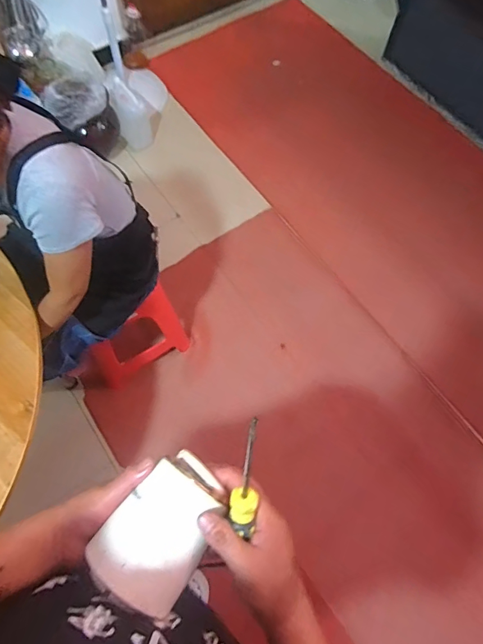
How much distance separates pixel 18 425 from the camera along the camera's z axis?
807 millimetres

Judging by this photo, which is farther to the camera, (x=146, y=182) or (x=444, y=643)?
(x=146, y=182)

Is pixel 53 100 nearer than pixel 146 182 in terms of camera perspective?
Yes

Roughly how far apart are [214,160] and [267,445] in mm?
1337

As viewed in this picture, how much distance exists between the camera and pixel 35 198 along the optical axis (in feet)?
2.295

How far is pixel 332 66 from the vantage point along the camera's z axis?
234.8 cm

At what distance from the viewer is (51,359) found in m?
1.034

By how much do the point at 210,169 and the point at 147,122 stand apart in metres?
0.385

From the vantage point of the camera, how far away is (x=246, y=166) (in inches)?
100.23

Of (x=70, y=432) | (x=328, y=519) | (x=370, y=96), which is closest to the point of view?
(x=70, y=432)

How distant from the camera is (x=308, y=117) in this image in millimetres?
2408

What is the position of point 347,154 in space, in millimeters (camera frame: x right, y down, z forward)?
(645, -1013, 2462)

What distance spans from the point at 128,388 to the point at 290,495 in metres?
0.790

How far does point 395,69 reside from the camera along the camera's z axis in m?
2.340

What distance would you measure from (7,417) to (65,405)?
2.154 feet

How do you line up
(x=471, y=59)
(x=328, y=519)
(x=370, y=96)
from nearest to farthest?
(x=328, y=519) → (x=471, y=59) → (x=370, y=96)

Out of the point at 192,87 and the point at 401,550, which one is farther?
the point at 192,87

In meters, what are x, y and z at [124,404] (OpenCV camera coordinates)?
(-0.422, 0.299, 1.464)

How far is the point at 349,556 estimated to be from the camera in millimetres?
1605

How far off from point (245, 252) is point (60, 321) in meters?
0.977

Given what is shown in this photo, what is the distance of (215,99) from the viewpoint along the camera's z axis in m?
2.319

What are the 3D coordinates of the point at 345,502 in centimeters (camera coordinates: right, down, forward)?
(41.7, 72.1, 162.8)

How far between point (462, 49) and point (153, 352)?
2207mm
